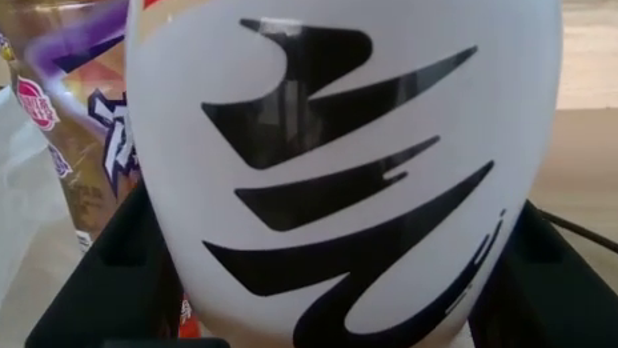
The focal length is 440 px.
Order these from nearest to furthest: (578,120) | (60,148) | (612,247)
(60,148)
(612,247)
(578,120)

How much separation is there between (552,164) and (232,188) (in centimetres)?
33.7

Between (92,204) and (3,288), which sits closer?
(92,204)

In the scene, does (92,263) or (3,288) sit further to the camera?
(3,288)

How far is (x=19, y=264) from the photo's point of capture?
0.722ft

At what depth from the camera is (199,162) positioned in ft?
0.207

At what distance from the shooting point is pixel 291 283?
7.1 centimetres

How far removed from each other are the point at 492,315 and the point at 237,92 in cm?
6.6

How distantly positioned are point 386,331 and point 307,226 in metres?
0.027

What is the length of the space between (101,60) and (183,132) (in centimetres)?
8.5

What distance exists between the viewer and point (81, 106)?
0.133 metres

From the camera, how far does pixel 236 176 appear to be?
0.062m

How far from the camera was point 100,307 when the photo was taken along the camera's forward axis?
7.2cm

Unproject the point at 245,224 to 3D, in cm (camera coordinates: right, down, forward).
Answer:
(-1.0, 0.8, 6.6)

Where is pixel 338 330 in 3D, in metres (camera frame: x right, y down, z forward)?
(0.005, 0.026, 0.076)

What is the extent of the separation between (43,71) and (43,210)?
126 millimetres

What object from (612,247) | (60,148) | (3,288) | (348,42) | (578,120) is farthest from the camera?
(578,120)

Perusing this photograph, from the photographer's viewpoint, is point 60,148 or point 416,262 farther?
point 60,148

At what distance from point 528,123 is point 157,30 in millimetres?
54

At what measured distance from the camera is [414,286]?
7.3cm

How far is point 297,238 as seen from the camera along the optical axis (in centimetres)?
6.6

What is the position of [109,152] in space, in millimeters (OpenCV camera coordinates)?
(-68, -7, 146)

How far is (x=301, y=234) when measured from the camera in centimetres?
6.5
